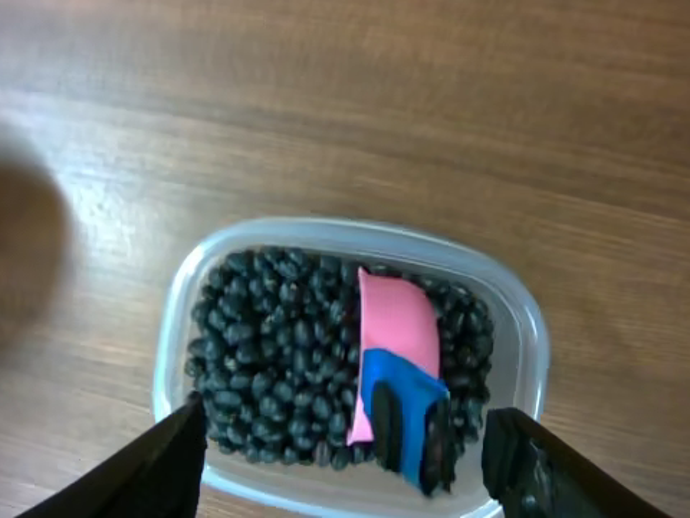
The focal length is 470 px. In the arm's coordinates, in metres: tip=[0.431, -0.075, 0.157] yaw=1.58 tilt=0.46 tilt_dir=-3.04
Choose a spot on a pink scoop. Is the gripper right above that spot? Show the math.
Pink scoop: pixel (391, 338)
Going straight down, the gripper lands at: (363, 354)
Offset right in the image ≈ 0.011 m
Offset up in the image ≈ 0.006 m
Image right, in the arm's axes = (cos(yaw), sin(yaw)) = (cos(1.58), sin(1.58)) = (-0.009, 1.000)
Image up, in the arm's axes = (-sin(yaw), cos(yaw)) = (-1.000, -0.009)
Move = offset right * image right + offset up * image up = 0.011 * (-0.009, 1.000) + 0.006 * (-1.000, -0.009) = (-0.006, 0.011) m
New position = tip + move = (0.431, -0.075) + (-0.006, 0.011) = (0.425, -0.064) m
Length of the move = sqrt((-0.006)^2 + 0.011^2) = 0.013 m
Lined up (within 0.02 m)? 0.013 < 0.02, so yes
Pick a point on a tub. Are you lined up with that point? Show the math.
Tub: pixel (327, 229)
Going straight down, the gripper lands at: (363, 354)
Offset right in the image ≈ -0.016 m
Offset up in the image ≈ 0.050 m
Image right, in the arm's axes = (cos(yaw), sin(yaw)) = (cos(1.58), sin(1.58)) = (-0.009, 1.000)
Image up, in the arm's axes = (-sin(yaw), cos(yaw)) = (-1.000, -0.009)
Move = offset right * image right + offset up * image up = -0.016 * (-0.009, 1.000) + 0.050 * (-1.000, -0.009) = (-0.050, -0.016) m
New position = tip + move = (0.431, -0.075) + (-0.050, -0.016) = (0.381, -0.091) m
Length of the move = sqrt((-0.050)^2 + (-0.016)^2) = 0.052 m
Lined up (within 0.02 m)? 0.052 >= 0.02, so no
